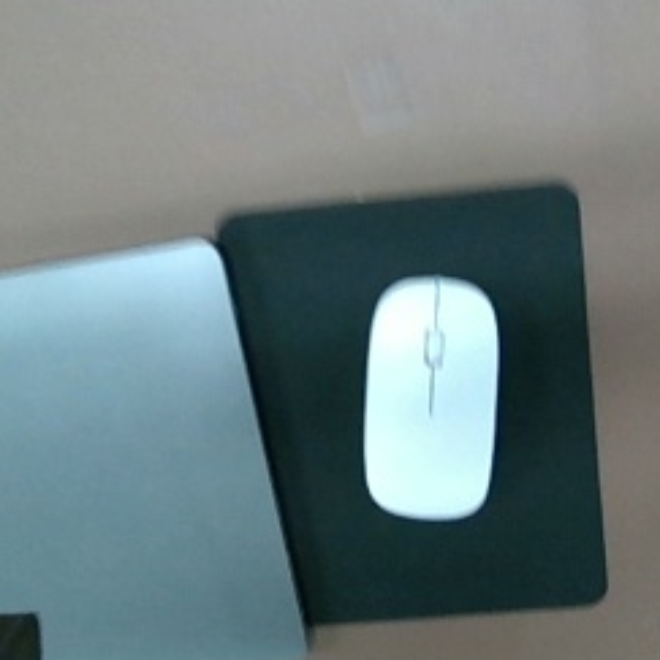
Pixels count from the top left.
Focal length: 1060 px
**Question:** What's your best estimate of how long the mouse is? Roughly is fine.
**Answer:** Roughly 5 inches.

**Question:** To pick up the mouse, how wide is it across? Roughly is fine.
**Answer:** Around 2 inches, I'd say.

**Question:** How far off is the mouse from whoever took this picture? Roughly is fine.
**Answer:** I'd say 19 inches.

